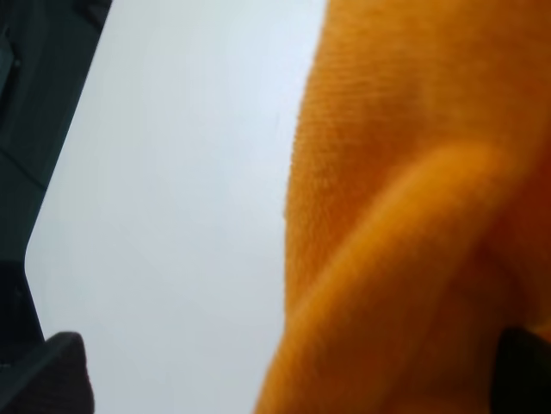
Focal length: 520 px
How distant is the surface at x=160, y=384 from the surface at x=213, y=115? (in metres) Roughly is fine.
The distance is about 0.20 metres.

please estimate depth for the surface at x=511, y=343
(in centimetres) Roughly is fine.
11 centimetres from the camera.

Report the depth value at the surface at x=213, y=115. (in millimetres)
Its depth is about 368 millimetres.

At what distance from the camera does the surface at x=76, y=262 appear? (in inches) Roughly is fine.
That's 20 inches.

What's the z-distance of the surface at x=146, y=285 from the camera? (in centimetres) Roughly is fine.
Depth: 41 centimetres.

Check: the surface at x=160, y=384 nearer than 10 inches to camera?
No.

